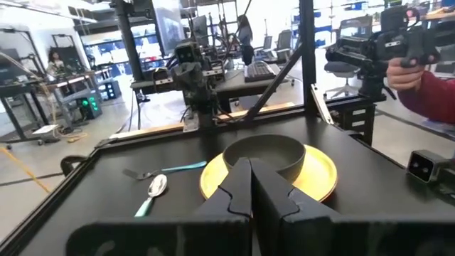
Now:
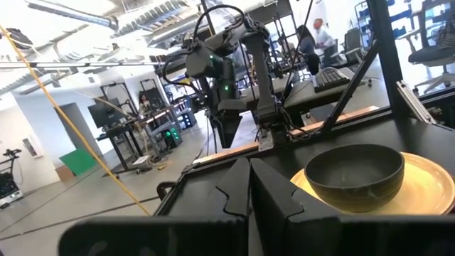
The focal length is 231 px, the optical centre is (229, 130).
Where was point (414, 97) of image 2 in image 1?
[322, 99]
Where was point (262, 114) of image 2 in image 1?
[191, 95]
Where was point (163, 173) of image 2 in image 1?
[73, 146]
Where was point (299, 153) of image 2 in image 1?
[222, 137]
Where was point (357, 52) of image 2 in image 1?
[286, 52]
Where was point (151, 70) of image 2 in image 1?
[68, 24]
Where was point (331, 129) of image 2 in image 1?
[253, 119]
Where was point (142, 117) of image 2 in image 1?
[51, 79]
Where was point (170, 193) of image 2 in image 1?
[78, 169]
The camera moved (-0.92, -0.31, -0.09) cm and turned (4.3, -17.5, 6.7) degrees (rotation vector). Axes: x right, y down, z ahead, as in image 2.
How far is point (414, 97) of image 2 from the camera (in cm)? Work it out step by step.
In image 1: (322, 99)
Lens distortion: small
With the camera's turn undone = (322, 99) rotated by (-4.3, 17.5, -6.7) degrees = (413, 95)
Shift in y = 95 − 97 = -2 px, too small to triangulate
Depth ≈ 62.4 cm
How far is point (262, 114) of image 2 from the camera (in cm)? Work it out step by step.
In image 1: (191, 95)
Lens distortion: small
With the camera's turn undone = (191, 95) rotated by (-4.3, 17.5, -6.7) degrees = (259, 113)
Shift in x = 259 − 262 = -3 px, too small to triangulate
Depth ≈ 73.1 cm
